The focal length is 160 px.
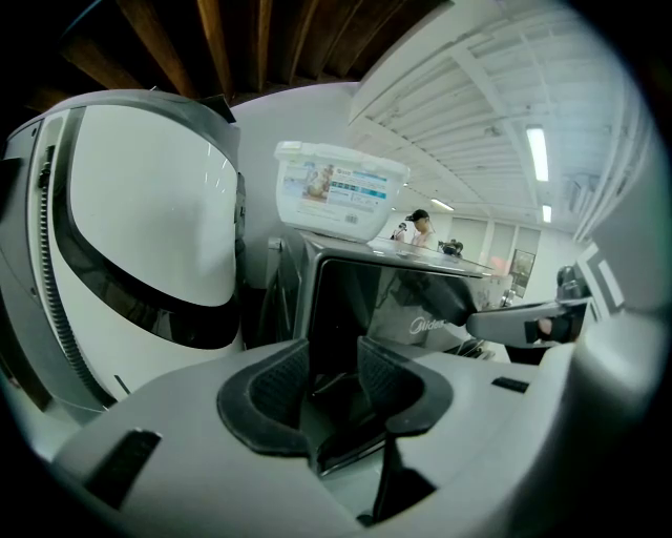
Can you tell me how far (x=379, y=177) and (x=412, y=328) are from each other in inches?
6.23

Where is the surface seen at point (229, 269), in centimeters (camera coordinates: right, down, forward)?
(-23.6, 0.8, 31.6)

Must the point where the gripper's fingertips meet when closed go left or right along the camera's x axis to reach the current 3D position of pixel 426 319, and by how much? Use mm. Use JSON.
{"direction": "right", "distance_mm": 79}

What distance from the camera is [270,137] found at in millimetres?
1058

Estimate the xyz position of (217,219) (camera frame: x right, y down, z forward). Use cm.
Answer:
(-20.6, -8.3, 23.5)

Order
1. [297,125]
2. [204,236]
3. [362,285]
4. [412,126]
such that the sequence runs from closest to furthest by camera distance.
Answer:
[362,285], [204,236], [297,125], [412,126]

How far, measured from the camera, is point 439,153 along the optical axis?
2.25 m

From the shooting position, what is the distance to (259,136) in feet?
3.32

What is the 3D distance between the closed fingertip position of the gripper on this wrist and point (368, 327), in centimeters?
2.2

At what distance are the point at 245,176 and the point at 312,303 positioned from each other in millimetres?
1437

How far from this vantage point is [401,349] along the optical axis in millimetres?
88

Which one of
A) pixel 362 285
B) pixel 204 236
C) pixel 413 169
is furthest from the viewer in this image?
pixel 413 169

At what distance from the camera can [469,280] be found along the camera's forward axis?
0.14 metres

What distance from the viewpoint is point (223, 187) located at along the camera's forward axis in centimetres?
23.2

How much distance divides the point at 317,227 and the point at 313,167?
2.71 inches

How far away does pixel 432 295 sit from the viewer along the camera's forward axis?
12.9 cm

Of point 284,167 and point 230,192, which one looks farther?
point 230,192

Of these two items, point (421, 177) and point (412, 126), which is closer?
point (412, 126)

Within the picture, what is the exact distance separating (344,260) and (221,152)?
290mm

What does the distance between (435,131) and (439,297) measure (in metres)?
2.96

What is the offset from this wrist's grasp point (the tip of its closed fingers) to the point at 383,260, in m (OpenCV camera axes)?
(0.030, -0.058, 0.009)

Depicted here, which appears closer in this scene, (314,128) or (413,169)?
(314,128)

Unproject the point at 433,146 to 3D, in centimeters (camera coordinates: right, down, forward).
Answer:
(170.8, -209.1, 210.9)

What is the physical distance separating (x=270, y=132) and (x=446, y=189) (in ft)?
15.05

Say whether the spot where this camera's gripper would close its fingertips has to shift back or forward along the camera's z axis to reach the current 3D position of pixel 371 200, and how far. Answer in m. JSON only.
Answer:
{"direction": "forward", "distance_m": 0.056}

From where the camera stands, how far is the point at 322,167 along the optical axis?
0.523ft

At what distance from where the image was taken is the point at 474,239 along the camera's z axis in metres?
4.70
